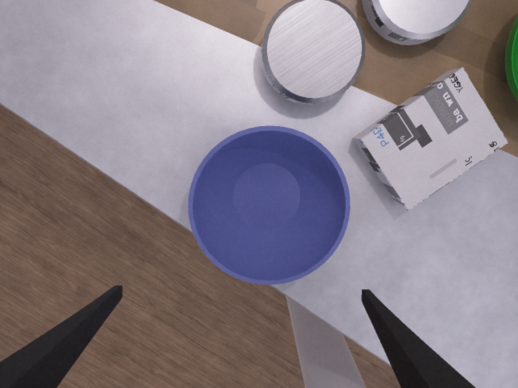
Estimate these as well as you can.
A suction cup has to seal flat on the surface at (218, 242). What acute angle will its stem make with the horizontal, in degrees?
28

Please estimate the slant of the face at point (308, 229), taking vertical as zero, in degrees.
41

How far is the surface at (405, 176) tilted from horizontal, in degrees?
0

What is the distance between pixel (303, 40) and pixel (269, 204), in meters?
0.145

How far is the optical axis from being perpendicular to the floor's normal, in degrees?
80

